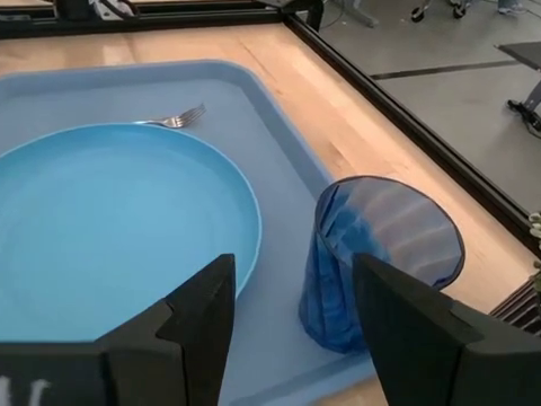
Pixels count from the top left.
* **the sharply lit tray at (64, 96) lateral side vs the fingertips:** Left
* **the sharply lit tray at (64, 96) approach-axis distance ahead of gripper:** 37 centimeters
